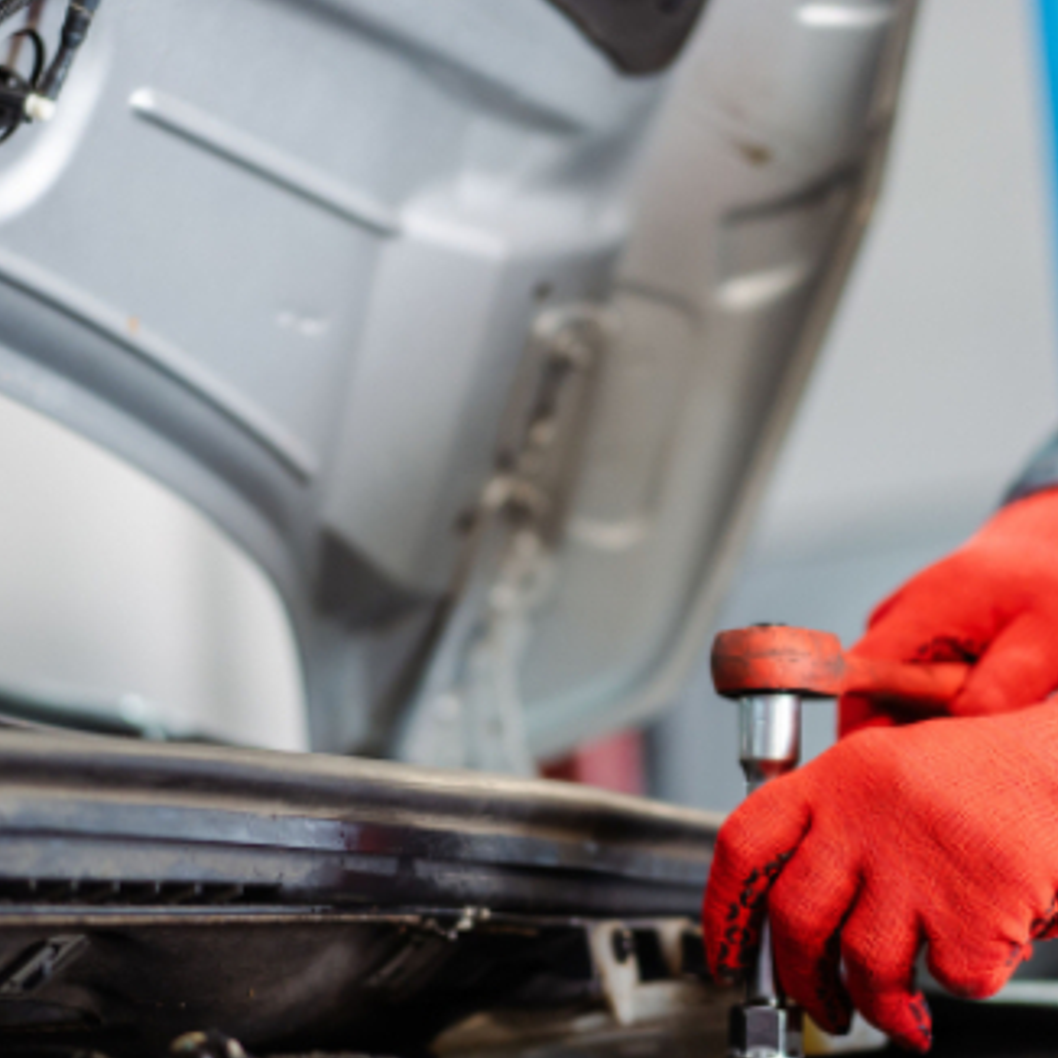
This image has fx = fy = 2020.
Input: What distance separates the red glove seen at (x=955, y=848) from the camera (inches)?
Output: approximately 24.1 inches
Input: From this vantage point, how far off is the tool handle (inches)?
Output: approximately 25.9 inches
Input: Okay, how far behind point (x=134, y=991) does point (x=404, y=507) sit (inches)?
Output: approximately 15.0 inches
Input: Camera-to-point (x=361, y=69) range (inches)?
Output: approximately 31.4 inches
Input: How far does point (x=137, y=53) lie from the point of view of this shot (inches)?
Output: approximately 28.8 inches
